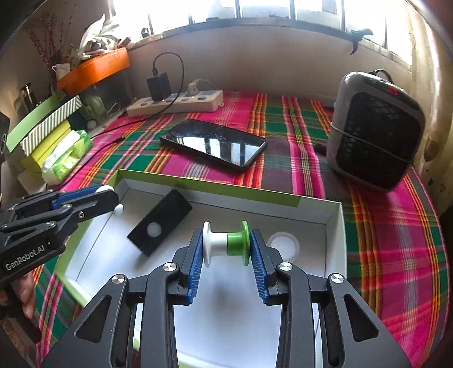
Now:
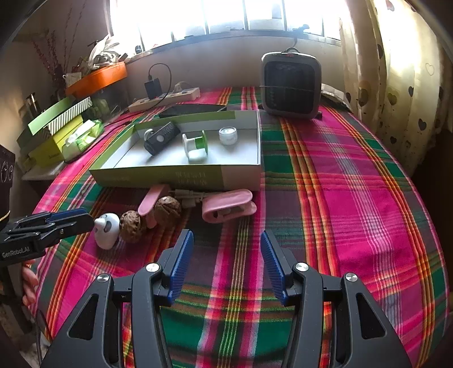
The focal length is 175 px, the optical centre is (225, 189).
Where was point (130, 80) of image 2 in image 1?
[134, 70]
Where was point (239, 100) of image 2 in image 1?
[283, 126]
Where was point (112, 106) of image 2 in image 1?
[109, 104]
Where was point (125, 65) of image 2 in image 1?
[128, 52]
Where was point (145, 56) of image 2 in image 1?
[154, 40]
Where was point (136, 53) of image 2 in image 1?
[143, 37]
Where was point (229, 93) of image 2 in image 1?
[265, 106]
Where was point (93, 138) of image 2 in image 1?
[75, 160]
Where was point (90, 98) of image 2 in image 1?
[78, 97]
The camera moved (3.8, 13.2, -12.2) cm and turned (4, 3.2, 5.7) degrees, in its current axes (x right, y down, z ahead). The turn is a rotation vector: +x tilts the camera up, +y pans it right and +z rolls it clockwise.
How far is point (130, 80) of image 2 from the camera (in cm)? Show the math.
In image 1: (134, 70)
Lens distortion: too large to triangulate
Depth by eye ≈ 56.2 cm
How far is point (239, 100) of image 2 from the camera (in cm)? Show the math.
In image 1: (283, 126)
Lens distortion: too large to triangulate
Depth by eye ≈ 41.5 cm
